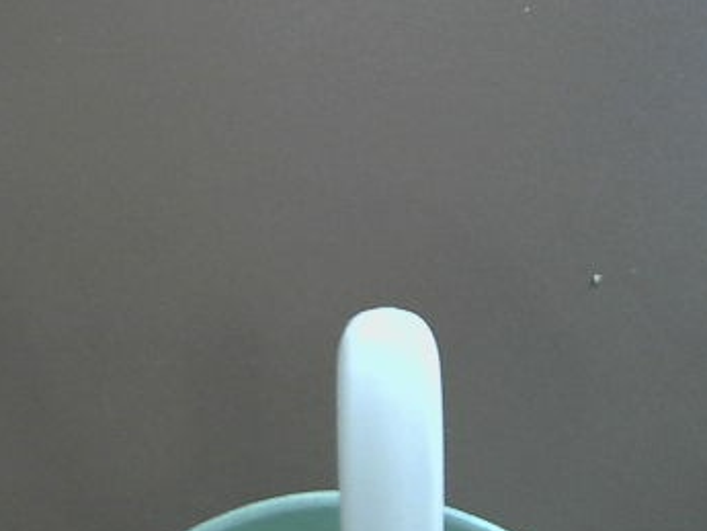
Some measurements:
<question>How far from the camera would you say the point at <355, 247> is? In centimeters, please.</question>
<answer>Close to 25.3 cm.</answer>
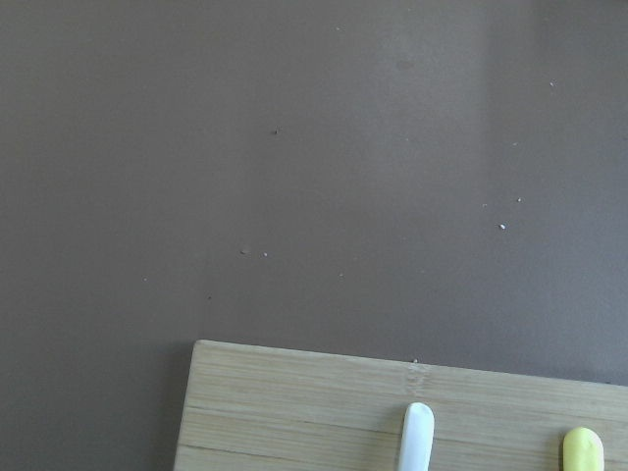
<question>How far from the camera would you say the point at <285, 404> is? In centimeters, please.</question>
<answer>Close to 28.3 cm.</answer>
